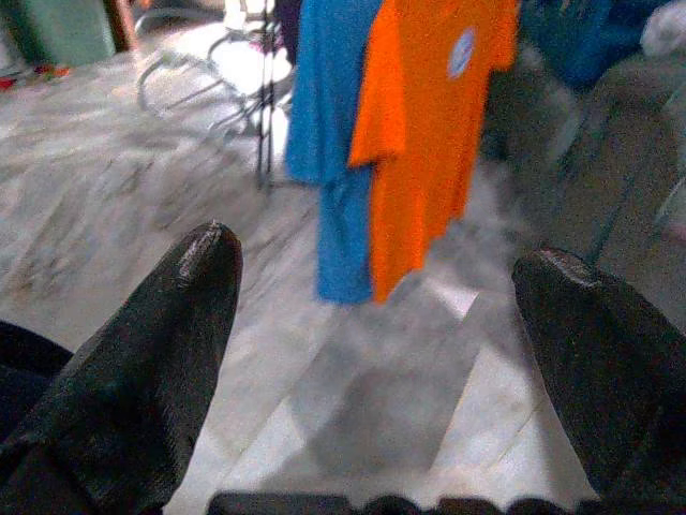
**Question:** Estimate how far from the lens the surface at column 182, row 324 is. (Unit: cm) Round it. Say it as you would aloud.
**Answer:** seven centimetres

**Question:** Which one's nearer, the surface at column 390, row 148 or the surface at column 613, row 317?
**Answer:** the surface at column 613, row 317

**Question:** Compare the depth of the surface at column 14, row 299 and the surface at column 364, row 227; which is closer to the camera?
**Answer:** the surface at column 364, row 227

